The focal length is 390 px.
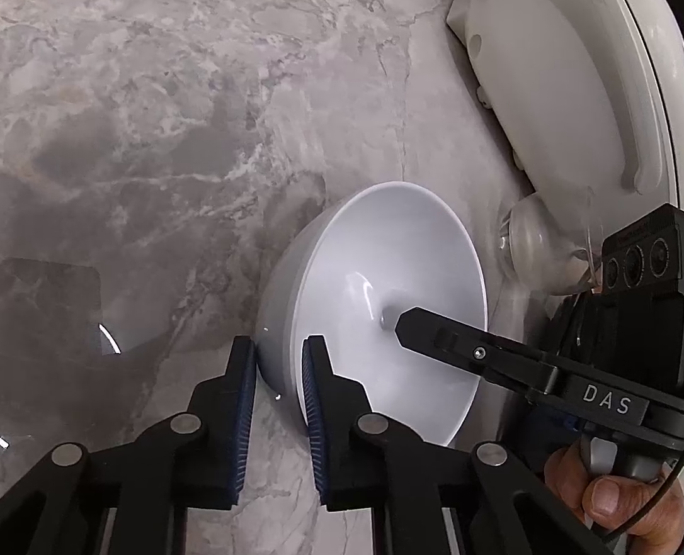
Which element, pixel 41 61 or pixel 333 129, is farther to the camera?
pixel 333 129

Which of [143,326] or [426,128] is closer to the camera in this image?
[143,326]

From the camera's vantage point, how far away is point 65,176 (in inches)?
3.43

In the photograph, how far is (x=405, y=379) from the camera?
173 mm

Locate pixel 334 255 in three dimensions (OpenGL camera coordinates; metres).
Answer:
(-0.003, 0.009, -0.154)

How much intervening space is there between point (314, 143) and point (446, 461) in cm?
12.7

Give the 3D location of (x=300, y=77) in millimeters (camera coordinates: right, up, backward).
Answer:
(-16, 85, -150)

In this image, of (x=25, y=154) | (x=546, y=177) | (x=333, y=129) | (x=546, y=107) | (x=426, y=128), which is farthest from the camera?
(x=546, y=177)

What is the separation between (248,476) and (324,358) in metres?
0.06

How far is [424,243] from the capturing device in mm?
163

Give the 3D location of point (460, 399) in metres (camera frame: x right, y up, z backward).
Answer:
(0.053, -0.054, -0.160)

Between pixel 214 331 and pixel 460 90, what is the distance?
24.4cm

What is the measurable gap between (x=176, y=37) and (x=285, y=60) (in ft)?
0.16

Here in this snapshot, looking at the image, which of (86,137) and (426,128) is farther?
(426,128)

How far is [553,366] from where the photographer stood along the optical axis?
0.13 metres

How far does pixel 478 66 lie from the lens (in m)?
0.27

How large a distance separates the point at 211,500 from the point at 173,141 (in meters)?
0.10

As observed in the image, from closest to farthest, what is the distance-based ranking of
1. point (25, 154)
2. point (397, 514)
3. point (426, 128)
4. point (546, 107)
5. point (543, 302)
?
1. point (397, 514)
2. point (25, 154)
3. point (426, 128)
4. point (546, 107)
5. point (543, 302)

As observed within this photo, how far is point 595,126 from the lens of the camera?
223 mm

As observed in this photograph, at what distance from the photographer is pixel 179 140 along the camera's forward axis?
11.3 centimetres

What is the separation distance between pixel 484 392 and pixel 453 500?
0.19 meters

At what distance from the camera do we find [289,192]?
0.14 metres

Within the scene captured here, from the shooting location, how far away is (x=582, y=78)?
0.681 ft
